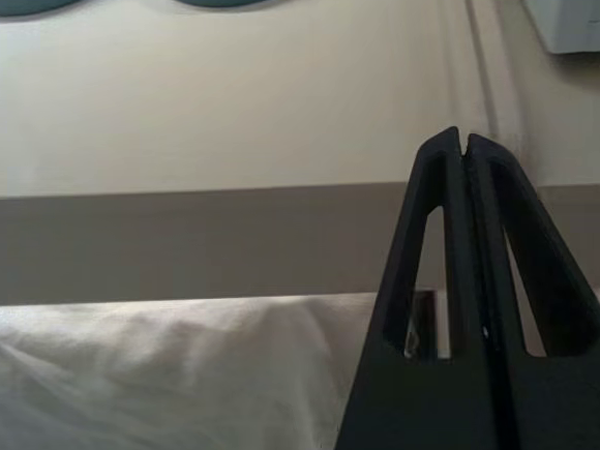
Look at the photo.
How far is the spot at (260, 110) from me, looking through this camera? Use a full sentence.
The spot at (260, 110) is at a depth of 41.0 cm.
How far is the spot at (166, 247) from me, looking through this camera? Use a full sentence.
The spot at (166, 247) is at a depth of 40.3 cm.
How far is the spot at (297, 115) from me, looking through this camera? Use a full sentence.
The spot at (297, 115) is at a depth of 40.2 cm.
How far is the spot at (416, 64) from me, looking through this camera? Use a full sentence.
The spot at (416, 64) is at a depth of 42.4 cm.
